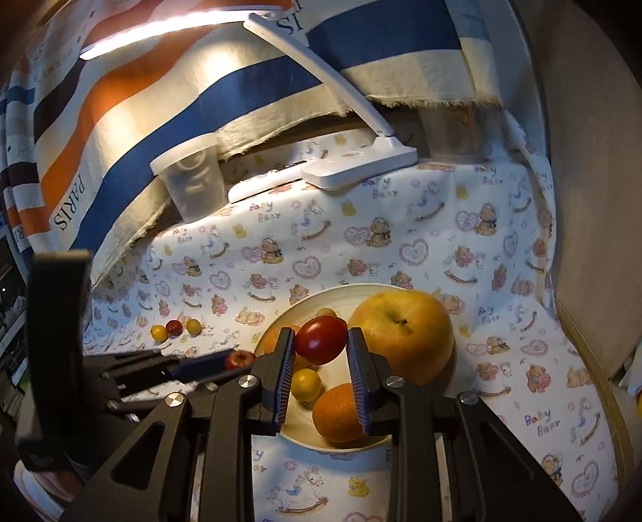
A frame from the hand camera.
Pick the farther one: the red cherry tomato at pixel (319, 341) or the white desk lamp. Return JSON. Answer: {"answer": "white desk lamp"}
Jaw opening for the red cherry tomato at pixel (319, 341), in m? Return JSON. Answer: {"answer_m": 0.022}
